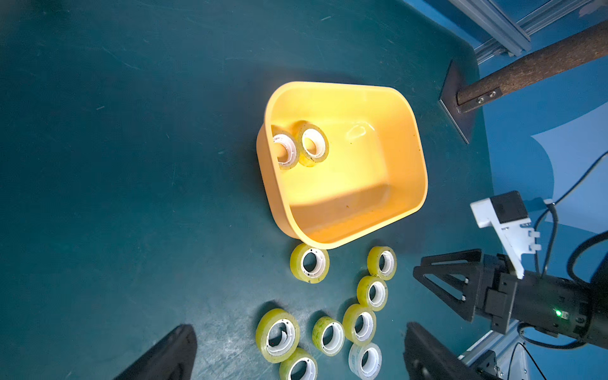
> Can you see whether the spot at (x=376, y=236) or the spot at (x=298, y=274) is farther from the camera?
the spot at (x=376, y=236)
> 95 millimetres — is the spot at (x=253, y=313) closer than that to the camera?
no
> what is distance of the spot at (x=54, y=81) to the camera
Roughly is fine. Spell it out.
one hundred seventy-five millimetres
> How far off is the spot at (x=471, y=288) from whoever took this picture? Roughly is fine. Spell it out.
two hundred fifty millimetres
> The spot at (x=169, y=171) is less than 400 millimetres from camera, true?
yes
